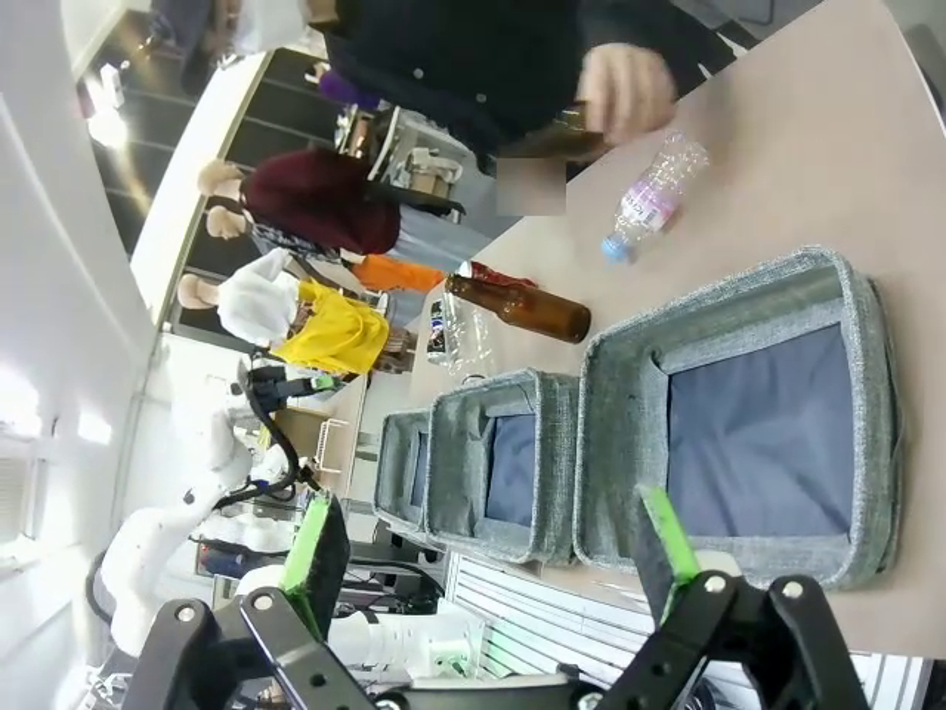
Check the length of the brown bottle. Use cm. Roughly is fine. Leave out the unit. 20
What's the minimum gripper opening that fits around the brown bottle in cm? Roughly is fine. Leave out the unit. 5
